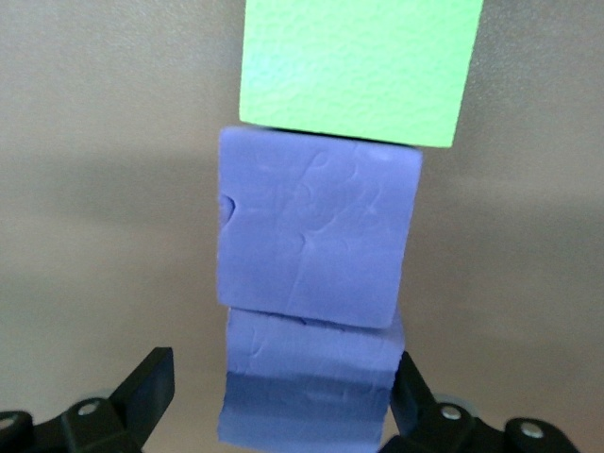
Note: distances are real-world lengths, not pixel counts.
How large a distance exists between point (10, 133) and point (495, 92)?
0.722 feet

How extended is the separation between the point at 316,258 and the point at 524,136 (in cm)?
10.8

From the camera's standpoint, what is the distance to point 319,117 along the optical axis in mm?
102

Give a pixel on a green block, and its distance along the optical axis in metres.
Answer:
[360, 67], 0.098 metres

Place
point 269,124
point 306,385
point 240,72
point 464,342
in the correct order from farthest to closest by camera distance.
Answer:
point 464,342 → point 240,72 → point 306,385 → point 269,124

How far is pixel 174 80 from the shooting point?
159mm

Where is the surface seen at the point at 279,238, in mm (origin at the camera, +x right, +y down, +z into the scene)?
(-8, 2, 112)

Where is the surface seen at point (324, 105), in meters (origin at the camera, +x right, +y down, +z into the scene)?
(0.005, -0.035, 0.101)

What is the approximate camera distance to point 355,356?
122 millimetres

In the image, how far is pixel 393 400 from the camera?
0.469 ft

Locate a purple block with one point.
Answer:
[315, 236]

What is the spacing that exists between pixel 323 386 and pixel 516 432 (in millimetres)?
59

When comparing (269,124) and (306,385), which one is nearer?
(269,124)

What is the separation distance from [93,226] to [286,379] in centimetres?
12.7

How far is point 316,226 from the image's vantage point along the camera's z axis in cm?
11.0

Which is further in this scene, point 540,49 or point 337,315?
point 540,49

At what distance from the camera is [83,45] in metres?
0.158

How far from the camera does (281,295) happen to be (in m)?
0.117

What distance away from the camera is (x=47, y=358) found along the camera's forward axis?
0.695 feet
